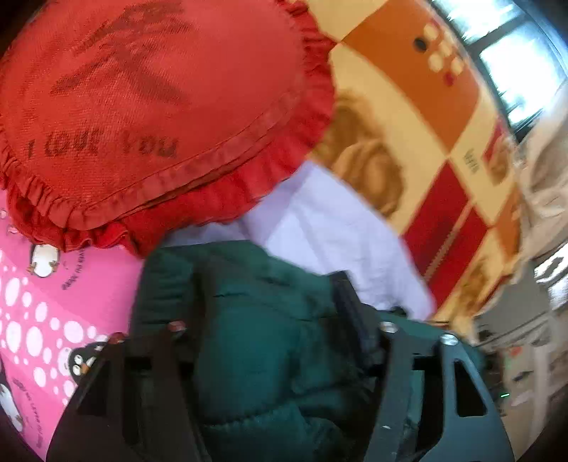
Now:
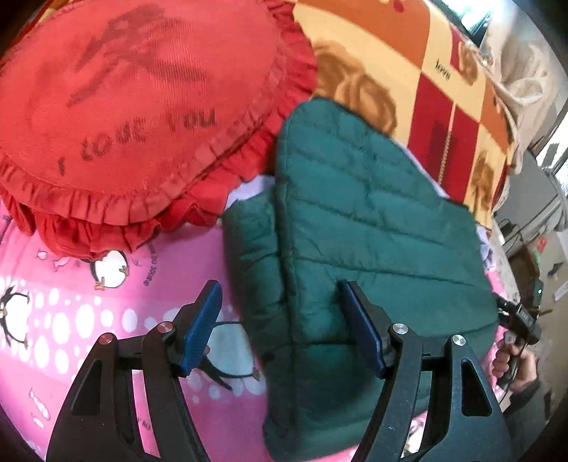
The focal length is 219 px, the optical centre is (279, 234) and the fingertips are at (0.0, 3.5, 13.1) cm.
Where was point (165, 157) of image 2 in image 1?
[113, 176]
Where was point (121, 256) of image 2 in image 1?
[56, 251]
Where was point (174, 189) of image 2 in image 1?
[113, 211]
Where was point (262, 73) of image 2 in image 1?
[256, 110]
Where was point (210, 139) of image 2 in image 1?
[164, 171]
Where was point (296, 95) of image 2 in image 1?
[294, 145]
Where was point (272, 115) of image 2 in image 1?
[252, 161]
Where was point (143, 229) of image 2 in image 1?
[79, 237]
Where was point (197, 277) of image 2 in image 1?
[106, 303]
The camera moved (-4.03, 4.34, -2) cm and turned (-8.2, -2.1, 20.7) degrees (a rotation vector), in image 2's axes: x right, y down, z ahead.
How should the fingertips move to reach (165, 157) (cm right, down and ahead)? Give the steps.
In image 1: (113, 176)
Lens distortion: too large to triangulate
Estimated depth ≈ 14.0 cm
Right of the camera ≈ -8.5 cm
Down from the camera ≈ -5.7 cm
Offset = (right, down, depth) − fingertips = (-8.5, -5.7, 14.0) − (0.0, 3.5, 13.1) = (-8.5, -9.2, 0.9) cm
Would closing now pinch that exact spot? no
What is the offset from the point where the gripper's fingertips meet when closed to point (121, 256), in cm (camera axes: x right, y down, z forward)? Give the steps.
In image 1: (56, 251)
Lens distortion: too large to triangulate
Estimated depth ≈ 13.6 cm
Right of the camera ≈ -12.1 cm
Down from the camera ≈ 1.7 cm
Offset = (right, down, depth) − fingertips = (-12.1, 1.7, 13.6) − (0.0, 3.5, 13.1) = (-12.1, -1.8, 0.5) cm
Would closing now pinch that exact spot? no
